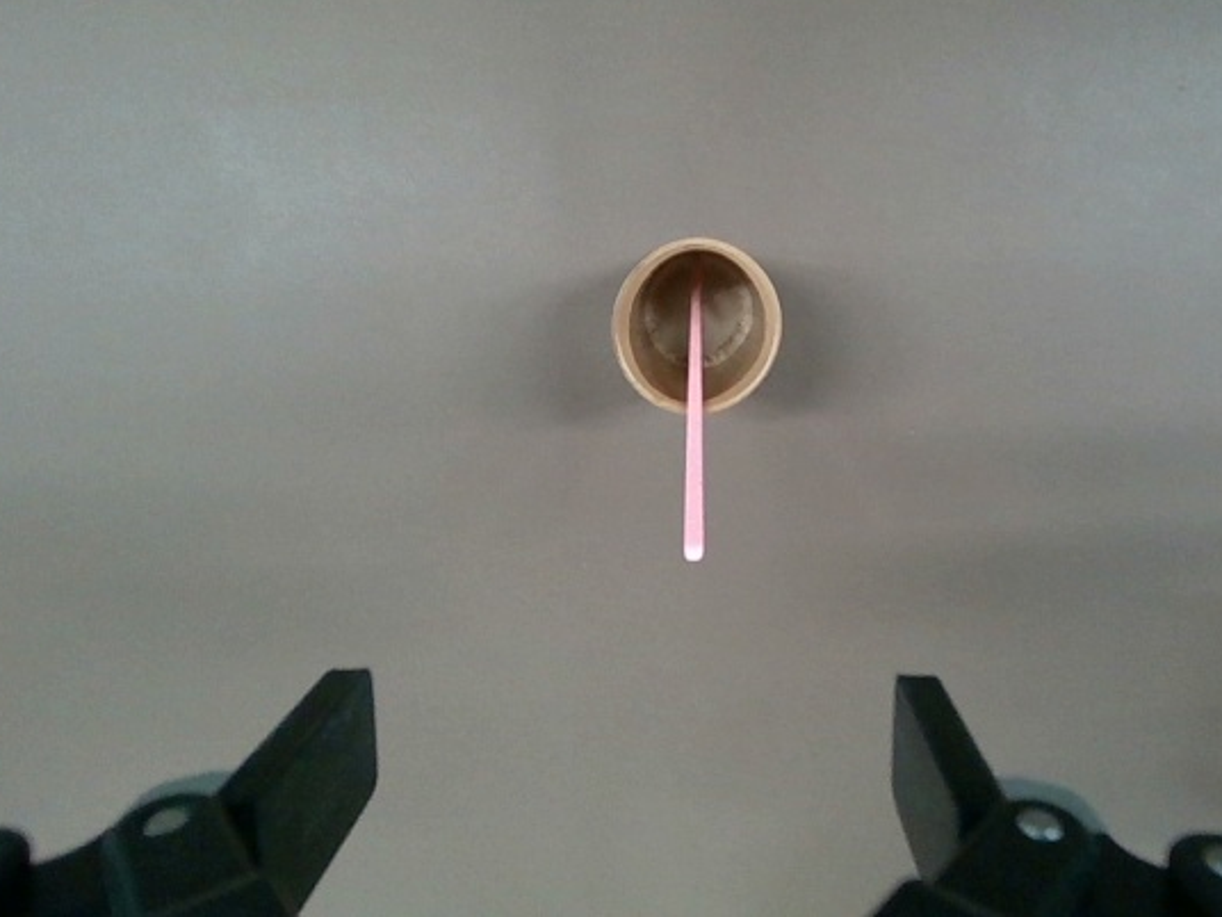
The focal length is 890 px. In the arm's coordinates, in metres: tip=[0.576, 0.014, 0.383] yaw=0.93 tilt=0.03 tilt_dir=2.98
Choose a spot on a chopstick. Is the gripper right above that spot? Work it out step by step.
Chopstick: at (696, 473)
Where the gripper would land: (687, 415)
Offset right in the picture ≈ 0.007 m
Offset up in the picture ≈ -0.003 m
Picture right, in the arm's axes = (cos(yaw), sin(yaw)) = (cos(0.93), sin(0.93)) = (0.598, 0.802)
Picture up, in the arm's axes = (-sin(yaw), cos(yaw)) = (-0.802, 0.598)
Move = offset right * picture right + offset up * picture up = 0.007 * (0.598, 0.802) + (-0.003) * (-0.802, 0.598) = (0.007, 0.004) m
Target = tip + move = (0.576, 0.014) + (0.007, 0.004) = (0.583, 0.018) m
Length of the move = sqrt(0.007^2 + 0.004^2) = 0.008 m
Lined up (within 0.02 m)? 0.008 < 0.02, so yes
